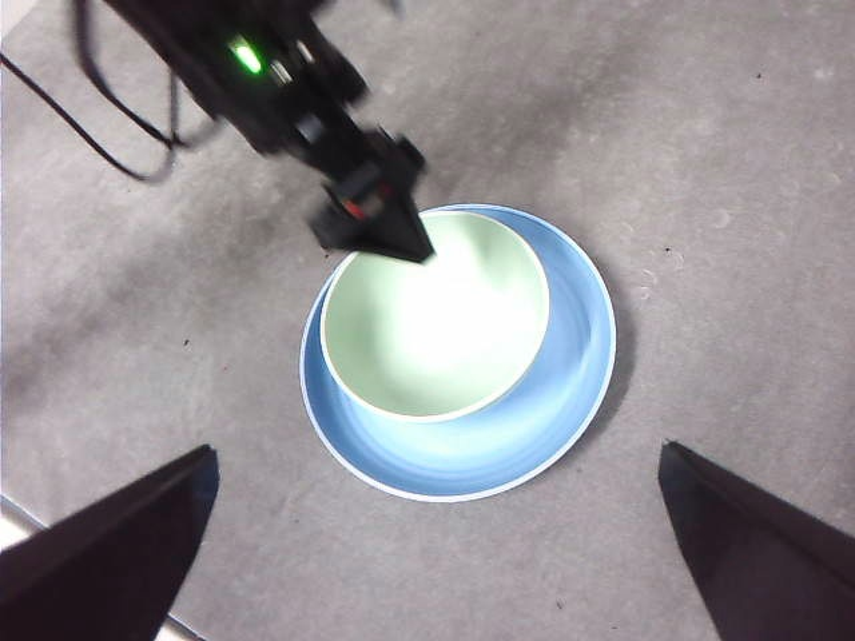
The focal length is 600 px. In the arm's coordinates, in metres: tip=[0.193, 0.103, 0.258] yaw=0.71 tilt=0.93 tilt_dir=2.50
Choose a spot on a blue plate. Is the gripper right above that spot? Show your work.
Blue plate: pixel (485, 453)
Going straight down, the gripper lands at: (562, 595)
Offset right in the picture ≈ -0.036 m
Offset up in the picture ≈ 0.075 m
Picture right, in the arm's axes = (cos(yaw), sin(yaw)) = (cos(0.71), sin(0.71)) = (0.758, 0.652)
Picture up, in the arm's axes = (-sin(yaw), cos(yaw)) = (-0.652, 0.758)
Move = offset right · picture right + offset up · picture up = -0.036 · (0.758, 0.652) + 0.075 · (-0.652, 0.758) = (-0.076, 0.033) m
Goal = tip + move = (0.193, 0.103) + (-0.076, 0.033) = (0.117, 0.136) m
Distance to move = √((-0.076)² + 0.033²) = 0.083 m
Lined up (within 0.02 m)? 0.083 ≥ 0.02, so no
